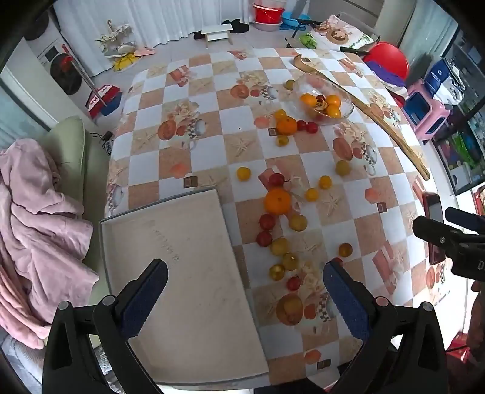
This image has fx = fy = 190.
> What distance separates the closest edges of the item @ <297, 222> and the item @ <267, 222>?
2.0 cm
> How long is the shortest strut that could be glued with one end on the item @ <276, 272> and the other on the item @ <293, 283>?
1.4 cm
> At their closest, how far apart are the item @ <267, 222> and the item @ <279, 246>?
1.6 cm
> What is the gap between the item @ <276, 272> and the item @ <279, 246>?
1.3 cm
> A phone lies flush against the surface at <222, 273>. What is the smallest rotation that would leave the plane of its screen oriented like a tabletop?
2°
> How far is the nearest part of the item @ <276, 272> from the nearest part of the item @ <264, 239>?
2.9 cm
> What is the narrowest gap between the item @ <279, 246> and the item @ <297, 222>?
1.9 cm
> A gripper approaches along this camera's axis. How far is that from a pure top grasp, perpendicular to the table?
18°
